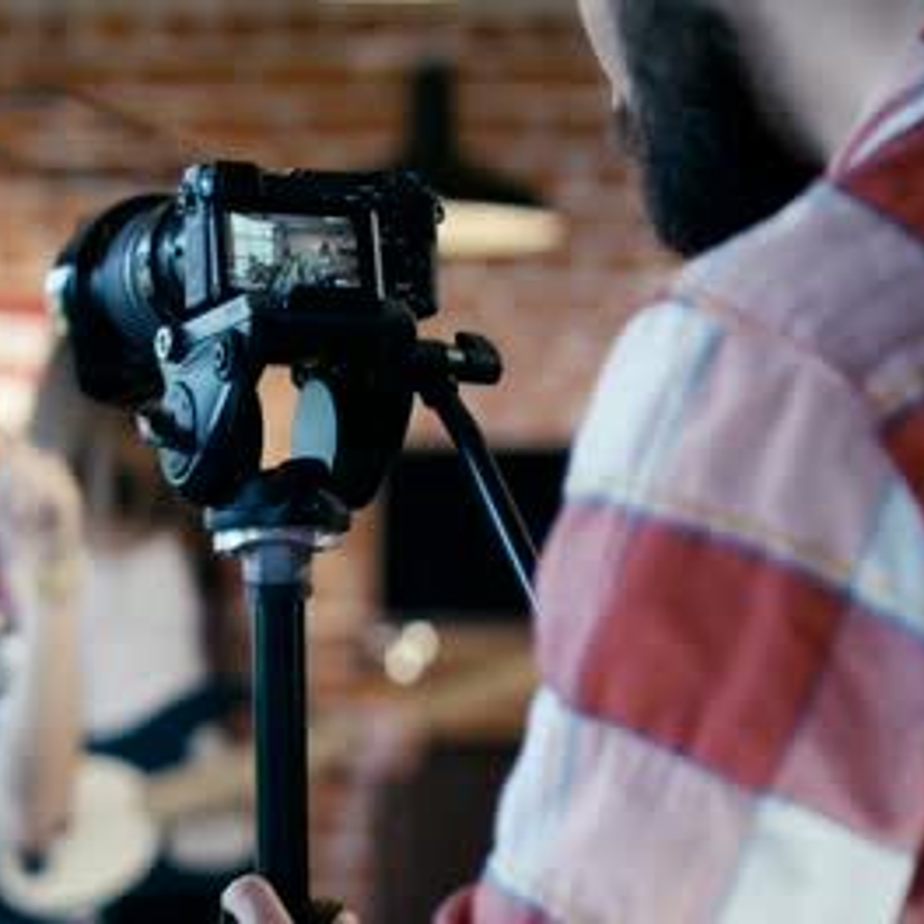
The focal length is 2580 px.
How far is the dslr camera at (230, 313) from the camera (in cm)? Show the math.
Edge pixels: (48, 298), (438, 298)
True size ≈ 14.9 cm
Size in pixels = 438 - 48 = 390 px
Distance = focal length · true size / size in pixels = 2580 · 14.9 / 390 = 98.6 cm
